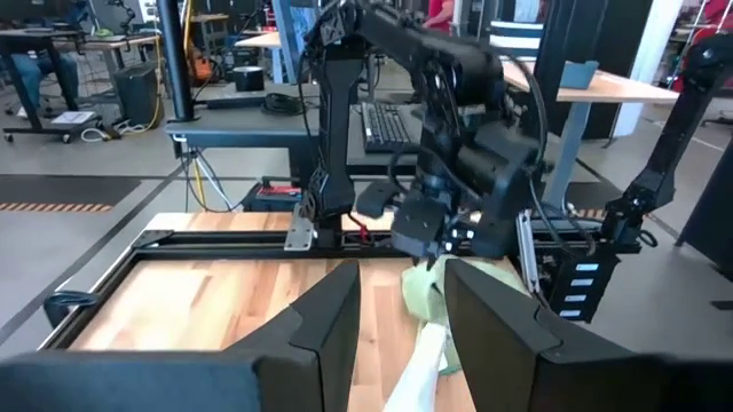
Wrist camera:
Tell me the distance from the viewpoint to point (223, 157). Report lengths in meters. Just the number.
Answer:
3.249
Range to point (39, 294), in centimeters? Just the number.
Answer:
180.5
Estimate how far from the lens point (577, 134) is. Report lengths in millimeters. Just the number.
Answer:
2329
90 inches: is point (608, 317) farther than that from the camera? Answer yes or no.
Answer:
no
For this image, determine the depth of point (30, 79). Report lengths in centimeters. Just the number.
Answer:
344.0
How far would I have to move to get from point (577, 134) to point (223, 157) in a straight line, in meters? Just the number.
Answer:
2.754
